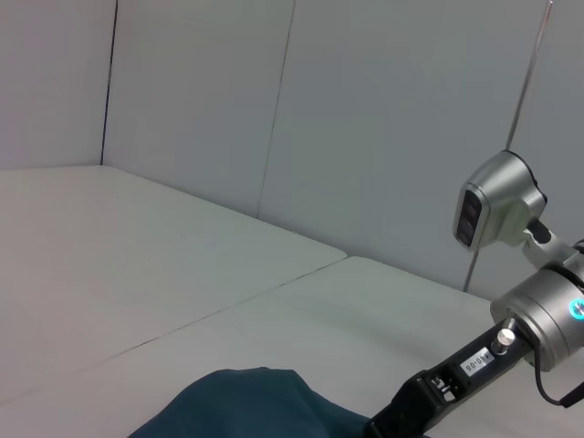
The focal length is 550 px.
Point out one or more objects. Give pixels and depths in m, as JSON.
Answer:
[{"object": "shirt", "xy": [246, 406], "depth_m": 0.443}]

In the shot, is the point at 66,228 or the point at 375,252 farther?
the point at 375,252

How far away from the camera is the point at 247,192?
102.1cm

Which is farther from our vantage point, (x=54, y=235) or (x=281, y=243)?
(x=281, y=243)

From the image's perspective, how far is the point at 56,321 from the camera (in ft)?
1.715

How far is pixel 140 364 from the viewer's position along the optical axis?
1.571ft

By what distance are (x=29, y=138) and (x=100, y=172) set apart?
142 millimetres

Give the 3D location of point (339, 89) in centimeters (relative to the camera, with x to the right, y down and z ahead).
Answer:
(8.7, -21.6, 90.6)

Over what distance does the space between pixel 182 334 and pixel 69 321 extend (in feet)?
0.345

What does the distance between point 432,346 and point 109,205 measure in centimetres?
56.0

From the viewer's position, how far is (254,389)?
465 millimetres

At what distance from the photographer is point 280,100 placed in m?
0.963

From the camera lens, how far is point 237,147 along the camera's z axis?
1.020m

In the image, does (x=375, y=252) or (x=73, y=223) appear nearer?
(x=73, y=223)

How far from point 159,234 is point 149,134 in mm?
363

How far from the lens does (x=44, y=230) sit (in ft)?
2.445

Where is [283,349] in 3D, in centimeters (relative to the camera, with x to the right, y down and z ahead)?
(-0.3, 12.6, 55.1)

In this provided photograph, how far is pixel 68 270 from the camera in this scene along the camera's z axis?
0.637 metres
